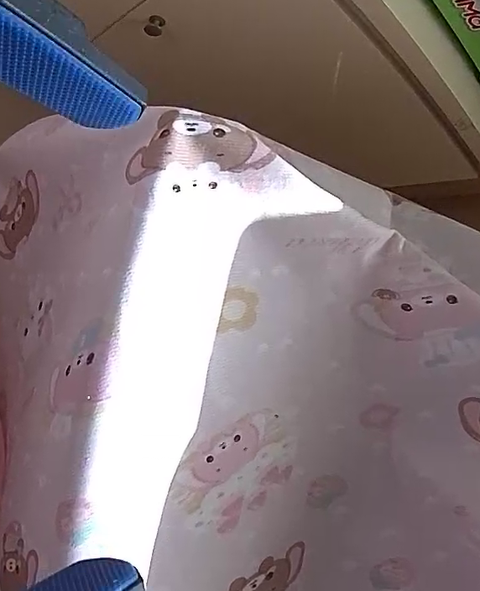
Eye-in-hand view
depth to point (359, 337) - 13.1 inches.
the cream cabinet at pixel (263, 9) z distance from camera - 16.5 inches.
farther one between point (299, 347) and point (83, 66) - Point (299, 347).
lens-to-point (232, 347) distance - 11.0 inches.
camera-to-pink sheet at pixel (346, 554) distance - 13.0 inches.
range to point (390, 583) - 12.2 inches.
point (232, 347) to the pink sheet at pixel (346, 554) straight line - 7.2 inches.
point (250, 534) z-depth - 11.3 inches.
